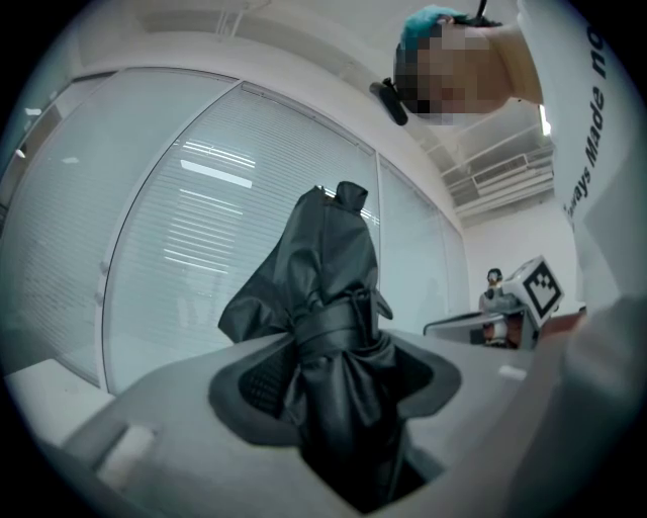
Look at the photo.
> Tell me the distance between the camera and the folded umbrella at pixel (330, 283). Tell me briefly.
I'd say 80 mm.
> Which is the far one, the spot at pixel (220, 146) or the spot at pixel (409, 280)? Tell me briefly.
The spot at pixel (409, 280) lies farther out.
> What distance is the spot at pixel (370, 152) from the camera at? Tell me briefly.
Looks like 1115 mm.
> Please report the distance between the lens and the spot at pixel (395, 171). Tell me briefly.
1296 mm or so.
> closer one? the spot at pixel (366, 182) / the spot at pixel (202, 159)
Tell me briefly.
Looks like the spot at pixel (202, 159).
